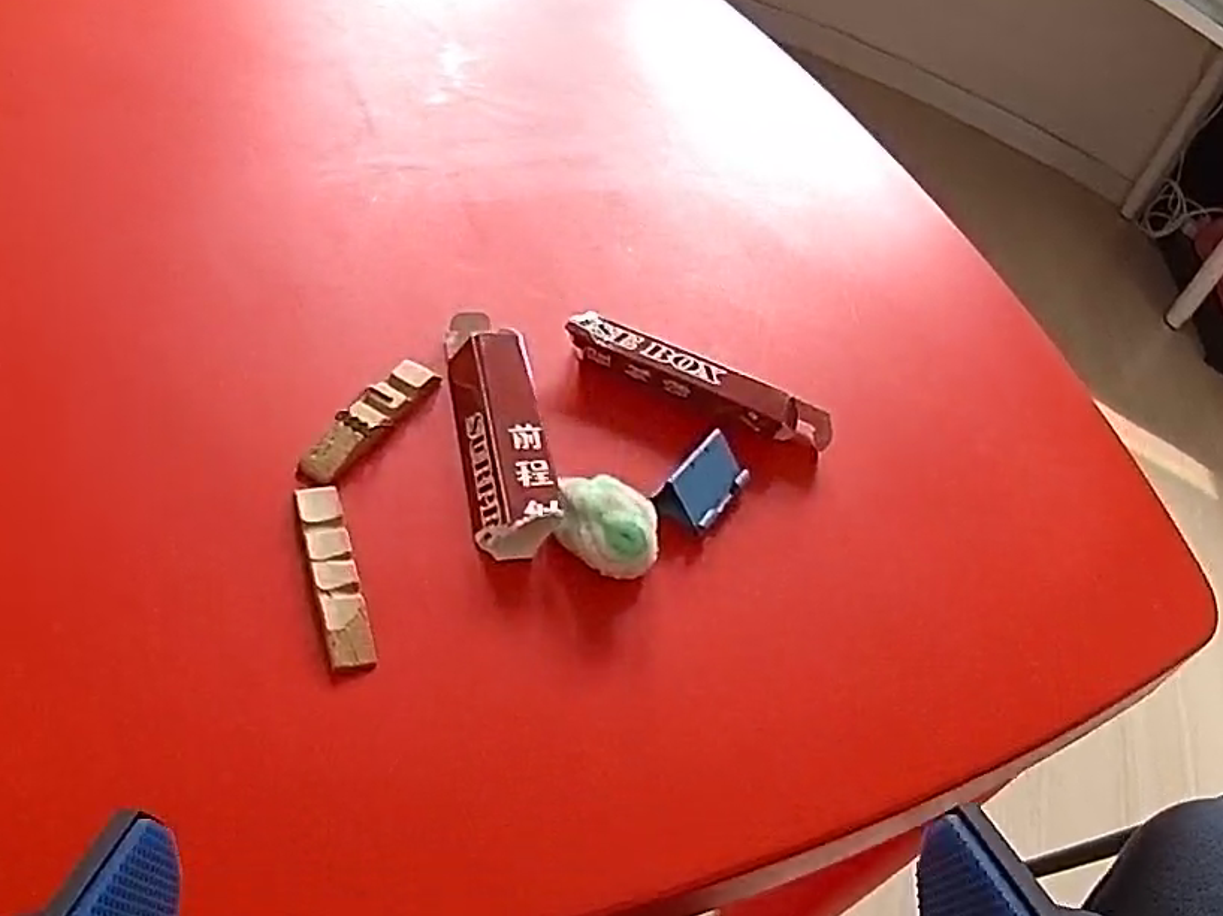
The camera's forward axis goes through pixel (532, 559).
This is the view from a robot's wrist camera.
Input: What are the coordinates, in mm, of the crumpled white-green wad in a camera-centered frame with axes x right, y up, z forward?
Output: (17, 11, 253)
